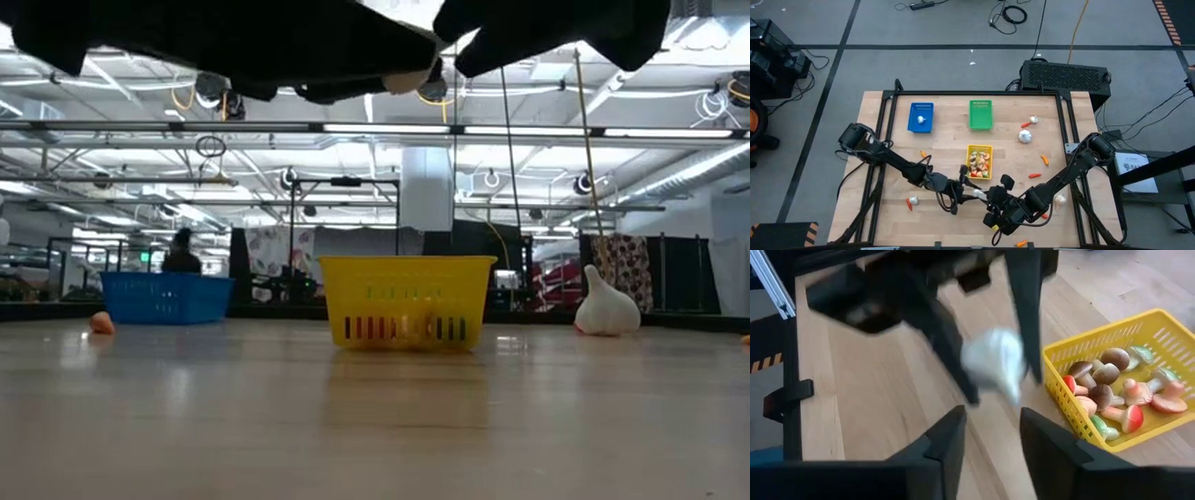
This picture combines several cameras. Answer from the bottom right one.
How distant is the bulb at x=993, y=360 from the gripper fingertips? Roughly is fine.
Roughly 27 mm.

